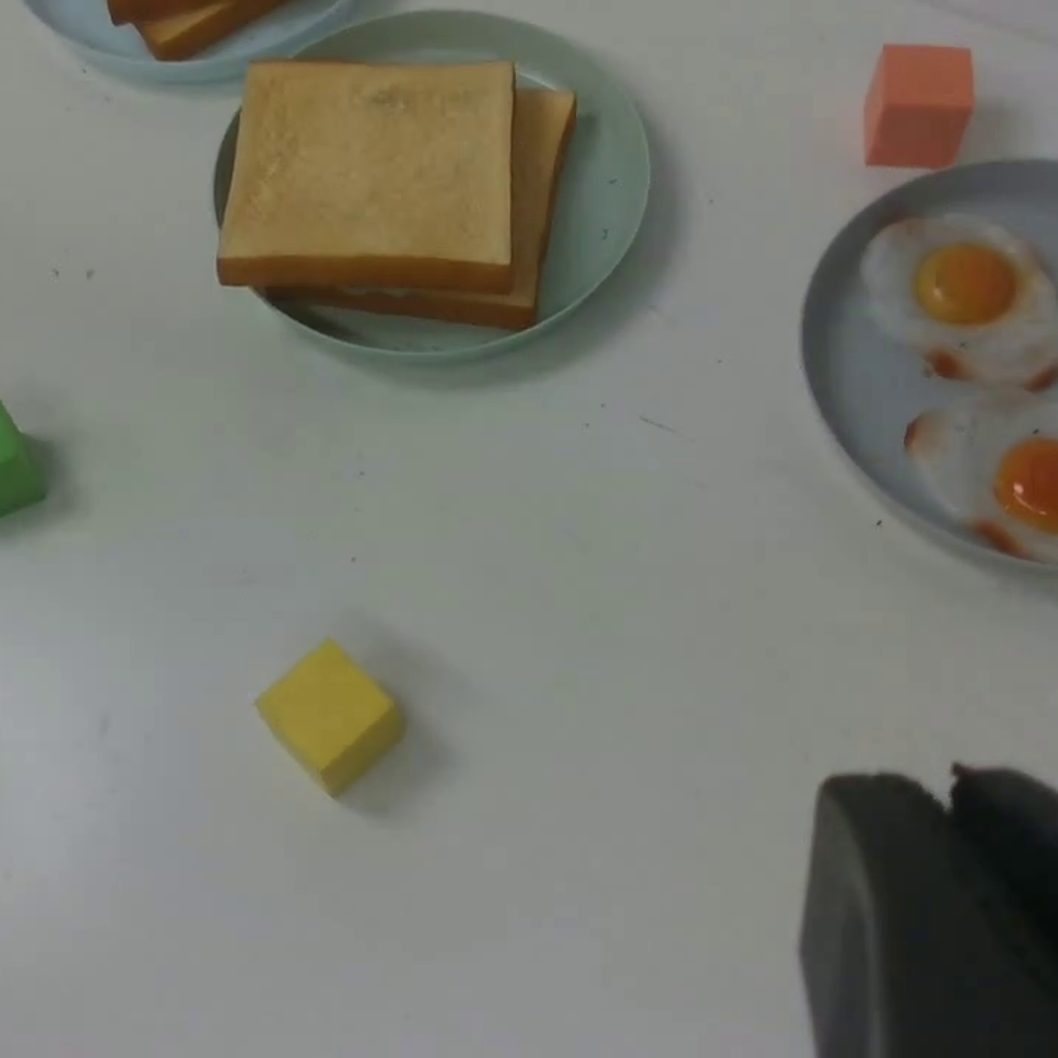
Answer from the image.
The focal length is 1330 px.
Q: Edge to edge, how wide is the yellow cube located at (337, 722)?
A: about 4.4 cm
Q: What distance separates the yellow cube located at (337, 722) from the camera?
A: about 44.9 cm
